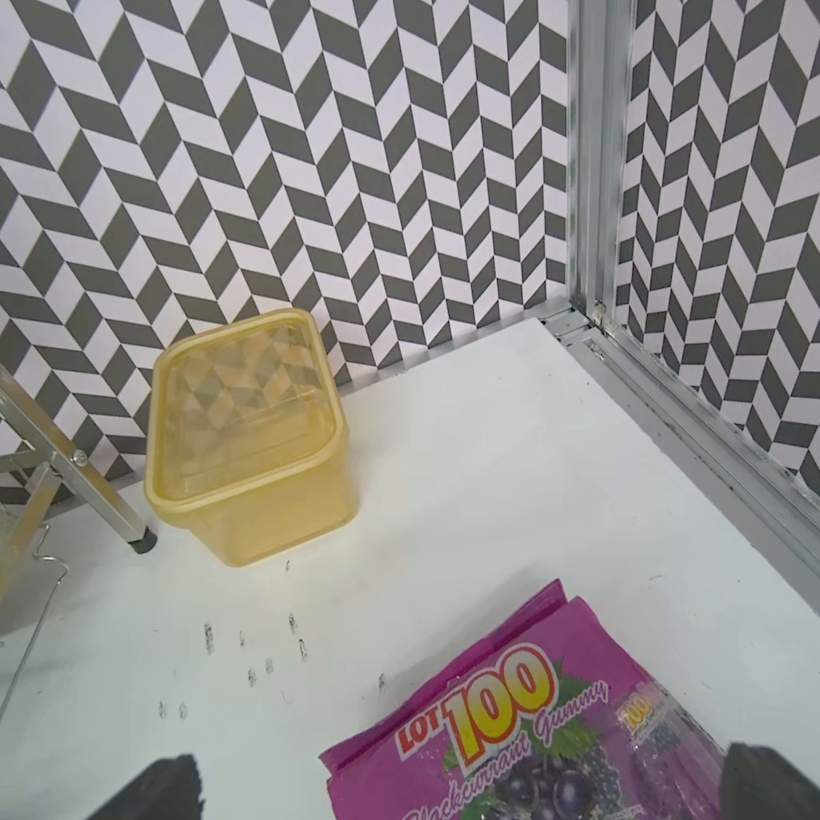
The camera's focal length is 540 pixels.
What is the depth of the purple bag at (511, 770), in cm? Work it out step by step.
Actual size: about 14.4 cm
Edges: (331, 796), (712, 743)
Size in the image = sqrt((712 - 331)^2 + (796 - 743)^2) = 385 px
Distance = focal length * actual size / size in the image = 540 * 14.4 / 385 = 20.2 cm
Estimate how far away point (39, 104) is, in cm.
29.9
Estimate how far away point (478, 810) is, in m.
0.194
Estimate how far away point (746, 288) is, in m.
0.355
